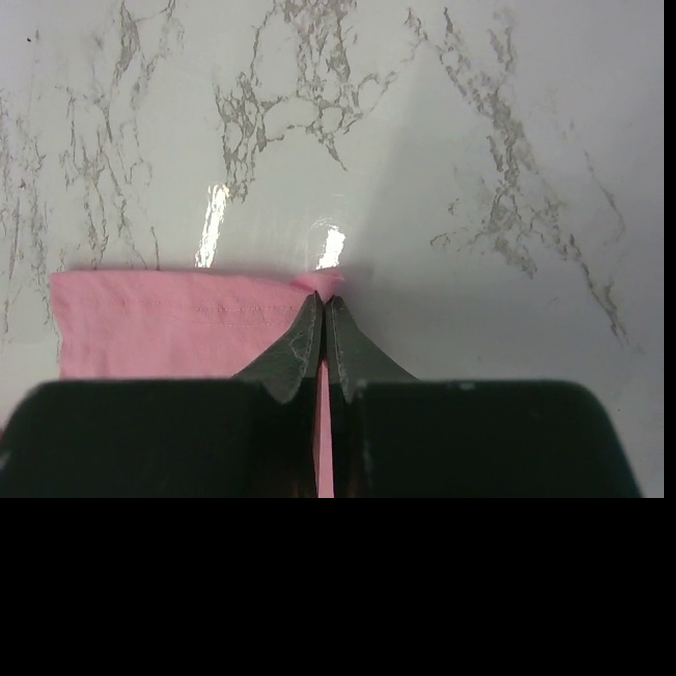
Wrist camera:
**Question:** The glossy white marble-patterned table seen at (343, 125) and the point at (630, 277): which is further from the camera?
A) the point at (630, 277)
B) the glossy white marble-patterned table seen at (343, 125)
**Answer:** B

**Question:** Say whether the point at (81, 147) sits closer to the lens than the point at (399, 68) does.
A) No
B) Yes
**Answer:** A

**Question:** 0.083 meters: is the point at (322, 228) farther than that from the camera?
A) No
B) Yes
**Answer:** B

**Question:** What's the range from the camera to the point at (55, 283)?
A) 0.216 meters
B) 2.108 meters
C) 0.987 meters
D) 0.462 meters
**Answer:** A

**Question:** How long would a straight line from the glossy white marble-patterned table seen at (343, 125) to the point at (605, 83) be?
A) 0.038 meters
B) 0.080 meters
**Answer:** B

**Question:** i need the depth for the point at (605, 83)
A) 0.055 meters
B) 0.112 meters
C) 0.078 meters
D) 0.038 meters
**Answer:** B

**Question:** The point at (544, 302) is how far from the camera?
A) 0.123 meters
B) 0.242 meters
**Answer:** A

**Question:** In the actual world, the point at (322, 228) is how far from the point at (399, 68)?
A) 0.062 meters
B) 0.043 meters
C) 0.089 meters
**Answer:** A

